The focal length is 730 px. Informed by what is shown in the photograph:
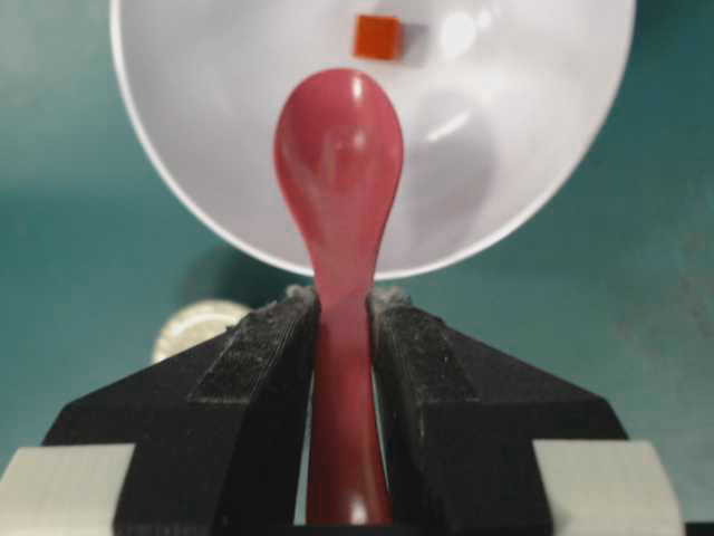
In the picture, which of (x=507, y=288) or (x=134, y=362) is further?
(x=134, y=362)

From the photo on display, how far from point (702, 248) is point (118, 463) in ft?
0.740

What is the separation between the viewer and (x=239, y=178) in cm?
25.0

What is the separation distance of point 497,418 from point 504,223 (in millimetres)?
129

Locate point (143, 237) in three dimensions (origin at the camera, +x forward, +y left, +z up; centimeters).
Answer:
(30.6, 8.8, 1.7)

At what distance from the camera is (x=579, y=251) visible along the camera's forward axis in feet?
0.854

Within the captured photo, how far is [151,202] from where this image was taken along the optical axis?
303mm

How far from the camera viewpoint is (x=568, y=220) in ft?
0.852

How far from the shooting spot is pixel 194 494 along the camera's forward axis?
73 millimetres

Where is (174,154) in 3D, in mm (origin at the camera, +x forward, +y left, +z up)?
(235, 58, 40)

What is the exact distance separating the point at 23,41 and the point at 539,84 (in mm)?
221

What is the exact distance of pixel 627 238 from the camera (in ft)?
0.835

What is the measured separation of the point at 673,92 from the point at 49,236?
0.841 ft

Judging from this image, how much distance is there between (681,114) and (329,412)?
168mm

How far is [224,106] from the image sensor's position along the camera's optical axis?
0.845ft

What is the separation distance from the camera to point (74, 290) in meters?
0.319

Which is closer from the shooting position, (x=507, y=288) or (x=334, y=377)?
(x=334, y=377)

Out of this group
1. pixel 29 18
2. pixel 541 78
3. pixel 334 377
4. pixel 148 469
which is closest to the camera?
pixel 148 469

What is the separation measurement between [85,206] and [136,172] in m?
0.029

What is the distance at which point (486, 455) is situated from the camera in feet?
0.261

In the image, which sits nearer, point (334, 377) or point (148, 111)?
point (334, 377)

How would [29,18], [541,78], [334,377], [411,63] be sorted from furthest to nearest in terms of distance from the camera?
[29,18] > [411,63] > [541,78] > [334,377]

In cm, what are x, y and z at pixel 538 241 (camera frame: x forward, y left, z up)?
(26.4, -6.8, 1.3)
